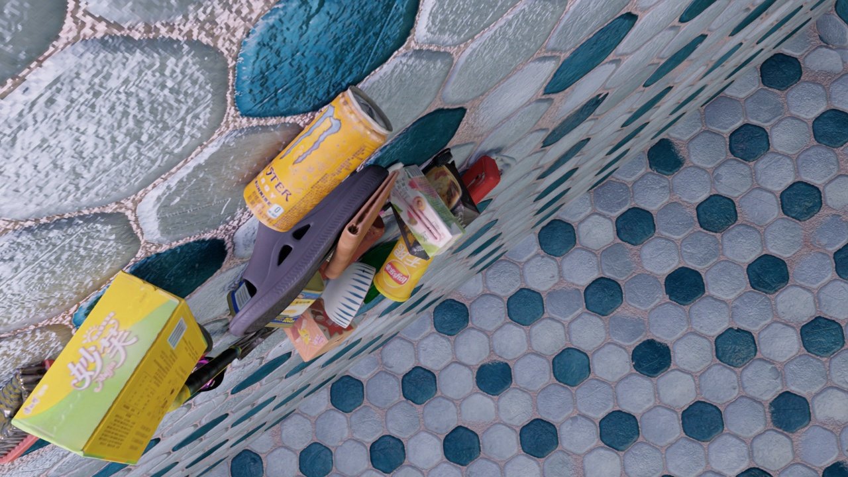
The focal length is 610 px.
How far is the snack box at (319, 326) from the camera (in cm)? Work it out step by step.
Opposite edges: (306, 361), (352, 321)
Actual size ≈ 11.6 cm
Apparent size = √((352 − 306)² + (361 − 321)²) = 61 px
Depth = focal length × actual size ÷ apparent size = 610 × 11.6 ÷ 61 = 116.0 cm
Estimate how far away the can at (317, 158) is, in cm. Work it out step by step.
Opposite edges: (254, 216), (375, 104)
Actual size ≈ 15.3 cm
Apparent size = √((375 − 254)² + (216 − 104)²) = 165 px
Depth = focal length × actual size ÷ apparent size = 610 × 15.3 ÷ 165 = 56.6 cm
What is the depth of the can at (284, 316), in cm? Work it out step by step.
Opposite edges: (228, 308), (324, 288)
Actual size ≈ 13.1 cm
Apparent size = √((324 − 228)² + (308 − 288)²) = 98 px
Depth = focal length × actual size ÷ apparent size = 610 × 13.1 ÷ 98 = 81.5 cm
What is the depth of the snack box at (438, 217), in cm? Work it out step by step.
Opposite edges: (394, 167), (448, 248)
Actual size ≈ 14.5 cm
Apparent size = √((448 − 394)² + (248 − 167)²) = 97 px
Depth = focal length × actual size ÷ apparent size = 610 × 14.5 ÷ 97 = 91.2 cm
